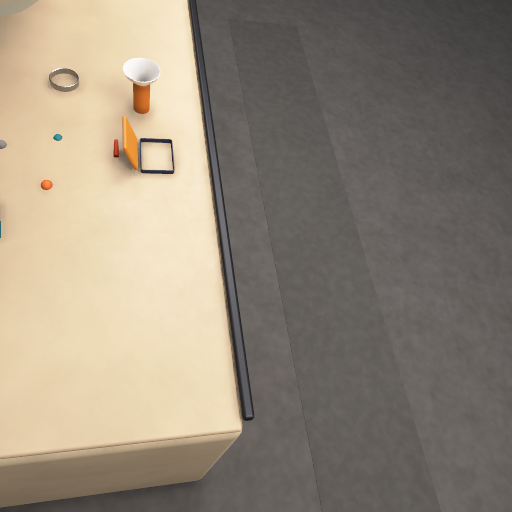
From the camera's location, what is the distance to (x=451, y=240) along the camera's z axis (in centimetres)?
273.1

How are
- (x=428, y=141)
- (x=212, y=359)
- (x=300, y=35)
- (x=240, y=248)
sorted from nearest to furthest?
(x=212, y=359)
(x=240, y=248)
(x=428, y=141)
(x=300, y=35)

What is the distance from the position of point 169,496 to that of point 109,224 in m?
1.076

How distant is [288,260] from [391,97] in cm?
159.3

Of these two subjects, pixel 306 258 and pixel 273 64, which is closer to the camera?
pixel 306 258

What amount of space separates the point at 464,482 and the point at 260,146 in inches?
76.92

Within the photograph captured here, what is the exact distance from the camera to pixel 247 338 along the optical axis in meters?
2.169

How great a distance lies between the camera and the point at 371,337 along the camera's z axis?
2300 millimetres

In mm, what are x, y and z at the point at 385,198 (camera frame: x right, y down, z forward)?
(748, -332, 2793)

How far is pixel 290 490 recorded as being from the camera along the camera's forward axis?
188.0 centimetres

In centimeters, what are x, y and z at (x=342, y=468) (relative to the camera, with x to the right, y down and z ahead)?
(35.1, 86.1, 196.1)

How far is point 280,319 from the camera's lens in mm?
2252

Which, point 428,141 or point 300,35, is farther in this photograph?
point 300,35

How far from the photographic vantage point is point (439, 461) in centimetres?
206.2

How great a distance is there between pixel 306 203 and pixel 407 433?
1.250 m

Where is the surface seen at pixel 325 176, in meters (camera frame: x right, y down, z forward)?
(0.399, -0.457, 2.779)

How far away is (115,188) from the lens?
1.400 meters

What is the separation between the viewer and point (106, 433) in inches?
41.78

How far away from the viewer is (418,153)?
10.021ft

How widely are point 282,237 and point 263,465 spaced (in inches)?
43.20

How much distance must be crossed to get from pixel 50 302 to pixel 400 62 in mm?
3201

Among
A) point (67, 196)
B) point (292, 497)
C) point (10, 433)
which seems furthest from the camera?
point (292, 497)

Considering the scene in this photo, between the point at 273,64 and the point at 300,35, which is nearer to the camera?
the point at 273,64
